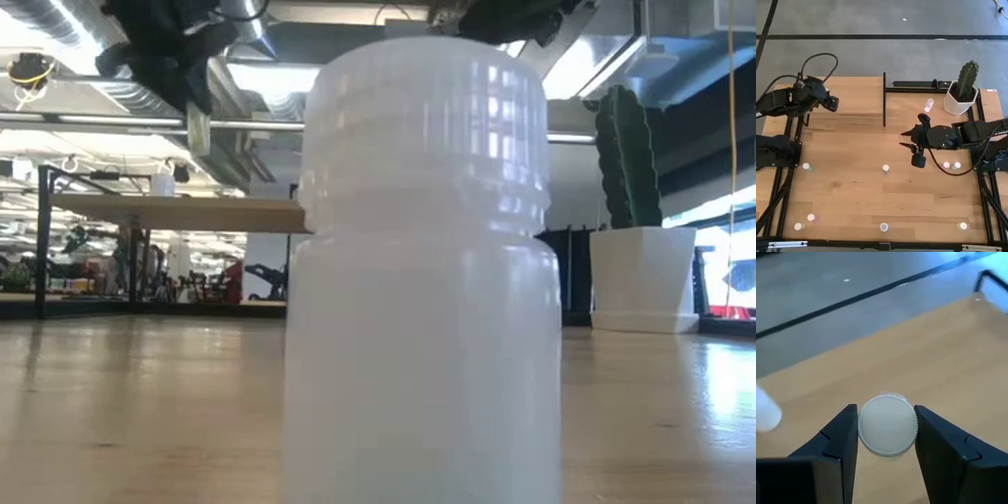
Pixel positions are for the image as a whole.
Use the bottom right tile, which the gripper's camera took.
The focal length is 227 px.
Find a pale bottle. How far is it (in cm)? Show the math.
Location: (887, 425)
Edge pixels: (888, 393), (888, 456)
Span in the image = 456 - 393 = 63 px
Physical span: about 2.7 cm
Depth = focal length * physical span / span in the image = 227 * 2.7 / 63 = 9.7 cm
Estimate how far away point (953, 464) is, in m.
0.067
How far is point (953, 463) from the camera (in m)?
0.067
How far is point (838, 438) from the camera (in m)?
0.073
